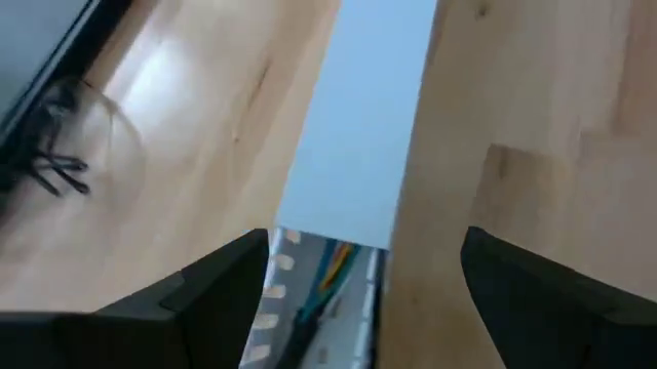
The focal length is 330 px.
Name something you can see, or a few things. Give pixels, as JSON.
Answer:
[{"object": "cables", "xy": [326, 279]}]

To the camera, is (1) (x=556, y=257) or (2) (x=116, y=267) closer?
(1) (x=556, y=257)

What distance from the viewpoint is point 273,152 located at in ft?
0.677

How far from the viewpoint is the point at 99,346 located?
41 millimetres

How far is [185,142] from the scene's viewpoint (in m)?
0.223

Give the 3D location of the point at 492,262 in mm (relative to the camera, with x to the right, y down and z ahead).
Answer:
(43, 20, 88)

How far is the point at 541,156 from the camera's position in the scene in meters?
0.172

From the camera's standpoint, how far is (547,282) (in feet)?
0.227

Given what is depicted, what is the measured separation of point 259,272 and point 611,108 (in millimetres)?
196

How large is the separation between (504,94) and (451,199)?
7.0cm

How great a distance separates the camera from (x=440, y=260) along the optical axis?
16.6cm

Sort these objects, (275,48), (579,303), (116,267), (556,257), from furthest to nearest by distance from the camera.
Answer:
(275,48) > (116,267) > (556,257) > (579,303)

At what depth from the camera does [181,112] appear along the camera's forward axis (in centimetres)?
23.3

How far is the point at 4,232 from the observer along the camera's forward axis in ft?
0.757

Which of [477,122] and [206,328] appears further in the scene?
[477,122]

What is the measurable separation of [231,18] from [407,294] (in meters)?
0.233

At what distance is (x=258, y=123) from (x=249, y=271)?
144 mm

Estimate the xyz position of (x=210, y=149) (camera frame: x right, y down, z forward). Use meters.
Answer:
(-0.079, -0.025, 0.217)
